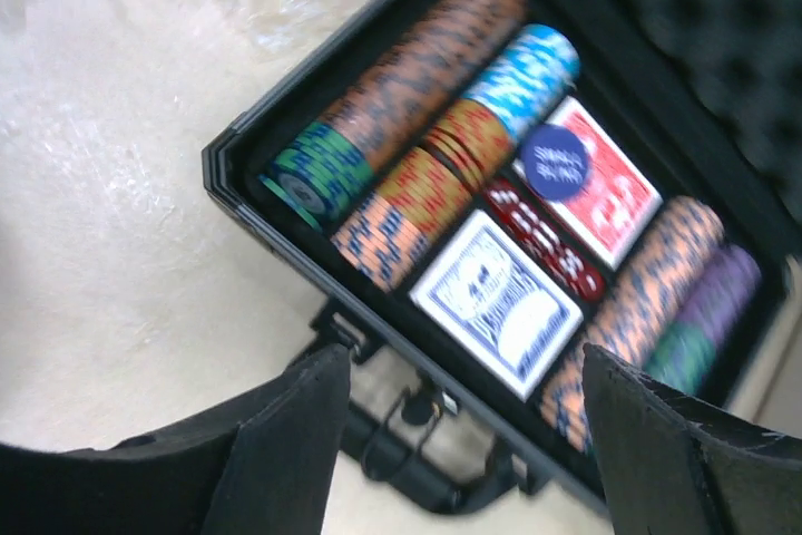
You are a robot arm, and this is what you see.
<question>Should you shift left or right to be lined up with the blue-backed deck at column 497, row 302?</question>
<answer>Right.</answer>
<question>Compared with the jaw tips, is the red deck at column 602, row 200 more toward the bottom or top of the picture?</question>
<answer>Top.</answer>
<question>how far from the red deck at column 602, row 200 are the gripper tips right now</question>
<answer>~19.5 cm.</answer>
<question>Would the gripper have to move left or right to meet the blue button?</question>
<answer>Right.</answer>
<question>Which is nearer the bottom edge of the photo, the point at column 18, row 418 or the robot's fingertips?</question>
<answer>The point at column 18, row 418.</answer>
